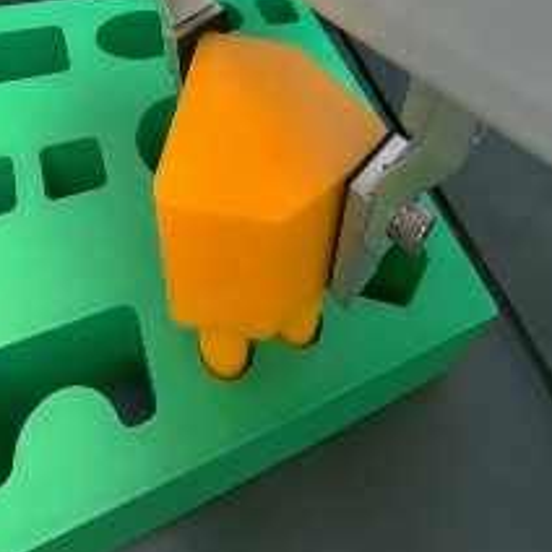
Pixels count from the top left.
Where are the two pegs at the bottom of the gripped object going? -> Into holes in the green board
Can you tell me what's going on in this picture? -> A metal gripper is holding an orange block with two pegs at the holes of a thick green board that has many differently shaped cutouts.
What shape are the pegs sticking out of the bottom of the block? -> They are round, like short cylinders.
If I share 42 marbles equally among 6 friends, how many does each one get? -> Each friend gets 7 marbles.
how far is it the spot at x=180, y=381 to the green board seen at x=35, y=261
In cm, please. -> 7.2
